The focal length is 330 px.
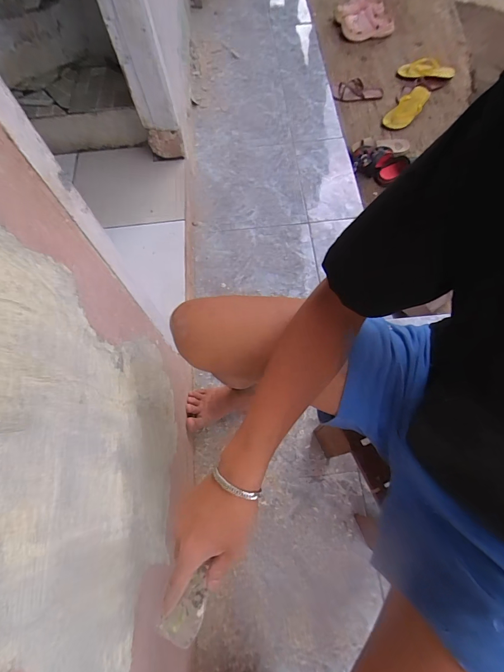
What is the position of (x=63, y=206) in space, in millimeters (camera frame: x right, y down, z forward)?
(-200, -138, 352)

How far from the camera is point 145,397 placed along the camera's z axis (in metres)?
0.540

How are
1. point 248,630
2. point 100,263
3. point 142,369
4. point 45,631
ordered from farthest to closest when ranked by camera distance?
1. point 248,630
2. point 142,369
3. point 100,263
4. point 45,631

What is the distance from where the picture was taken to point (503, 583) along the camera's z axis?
1.166ft

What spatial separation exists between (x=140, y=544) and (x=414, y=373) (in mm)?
450

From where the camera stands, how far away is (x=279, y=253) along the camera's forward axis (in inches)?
44.49

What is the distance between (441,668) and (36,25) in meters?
1.780

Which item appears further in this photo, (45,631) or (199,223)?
(199,223)

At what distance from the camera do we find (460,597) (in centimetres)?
35.2

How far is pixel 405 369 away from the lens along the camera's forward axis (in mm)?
461

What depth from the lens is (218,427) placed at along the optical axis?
2.873 ft

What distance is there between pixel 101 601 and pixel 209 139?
1.474 meters

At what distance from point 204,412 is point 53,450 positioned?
0.560 metres

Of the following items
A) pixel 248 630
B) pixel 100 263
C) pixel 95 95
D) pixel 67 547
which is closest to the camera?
pixel 67 547

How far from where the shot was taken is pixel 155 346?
615 mm

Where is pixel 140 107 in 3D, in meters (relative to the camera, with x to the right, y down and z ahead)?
(-0.344, -0.704, 1.023)

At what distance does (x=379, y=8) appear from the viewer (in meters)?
1.730

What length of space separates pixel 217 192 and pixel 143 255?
415 millimetres

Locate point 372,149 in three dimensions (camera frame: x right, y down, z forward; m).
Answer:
(0.483, -0.743, 1.323)

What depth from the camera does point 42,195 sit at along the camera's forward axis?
32.3 cm

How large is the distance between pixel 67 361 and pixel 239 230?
0.943 m

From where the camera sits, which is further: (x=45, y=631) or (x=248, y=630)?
(x=248, y=630)

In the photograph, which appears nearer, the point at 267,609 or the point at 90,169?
the point at 267,609
